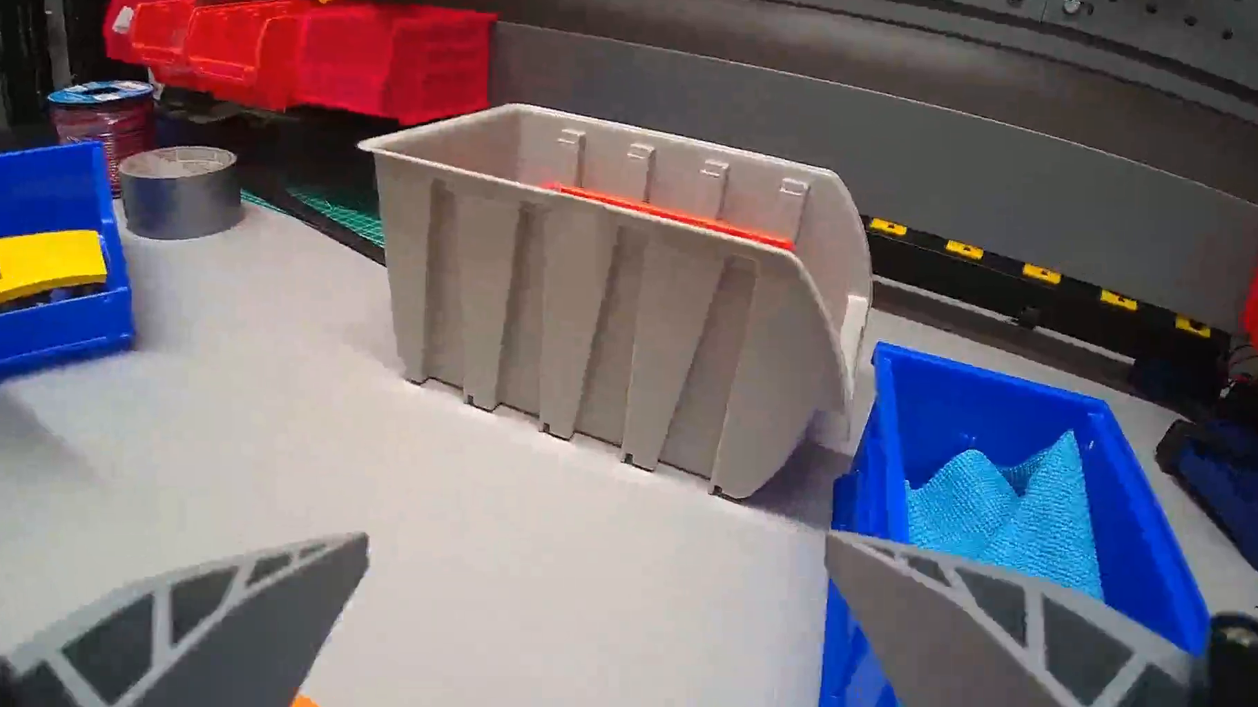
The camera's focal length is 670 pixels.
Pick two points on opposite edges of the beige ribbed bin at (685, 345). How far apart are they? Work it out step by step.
Actual size ≈ 17.5 cm
Opposite edges: (571, 436), (639, 129)
Size in pixels = √((639 - 571)² + (436 - 129)²) = 314 px
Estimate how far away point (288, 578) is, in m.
0.083
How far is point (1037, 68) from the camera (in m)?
0.393
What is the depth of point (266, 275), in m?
0.448
